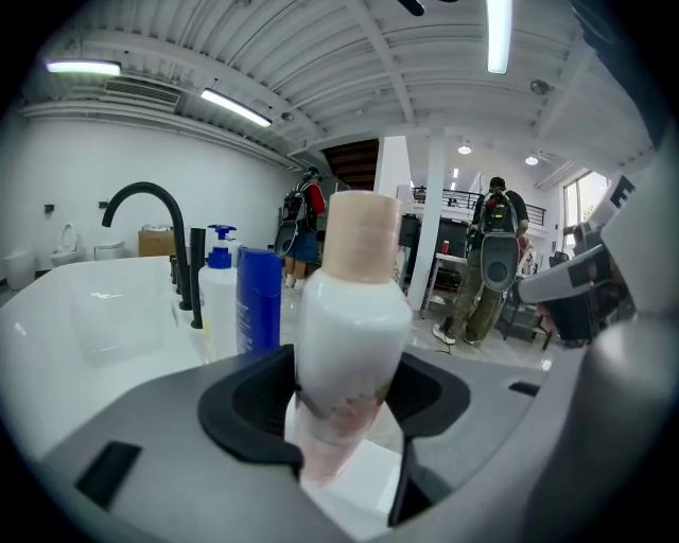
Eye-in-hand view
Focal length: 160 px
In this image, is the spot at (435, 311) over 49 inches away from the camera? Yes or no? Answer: Yes
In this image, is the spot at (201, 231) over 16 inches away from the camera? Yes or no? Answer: No
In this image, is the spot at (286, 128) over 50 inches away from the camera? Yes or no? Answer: Yes
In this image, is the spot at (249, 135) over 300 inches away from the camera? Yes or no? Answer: No
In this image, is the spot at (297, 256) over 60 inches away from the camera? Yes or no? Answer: Yes
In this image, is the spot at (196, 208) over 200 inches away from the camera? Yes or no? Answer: No
